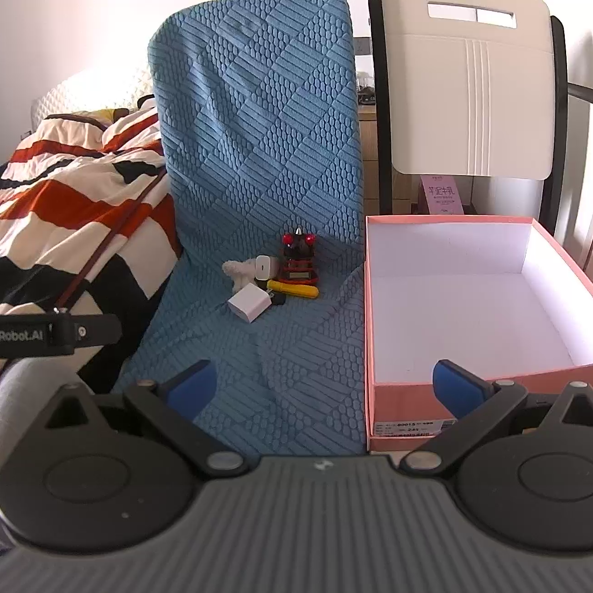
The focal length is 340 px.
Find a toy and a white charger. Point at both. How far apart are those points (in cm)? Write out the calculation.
Toy: at (298, 270), depth ≈ 55.4 cm
White charger: at (250, 301), depth ≈ 51.0 cm
Gap across the image ≈ 8.6 cm
Depth gap = 55.4 − 51.0 = 4.4 cm
Total distance = √(gap across the image² + depth gap²) = √(8.6² + 4.4²) = 9.7 cm
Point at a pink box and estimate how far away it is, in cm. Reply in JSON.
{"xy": [483, 293], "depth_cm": 51.5}
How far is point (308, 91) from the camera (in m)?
0.451
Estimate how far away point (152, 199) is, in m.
0.568
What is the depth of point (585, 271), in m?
0.471
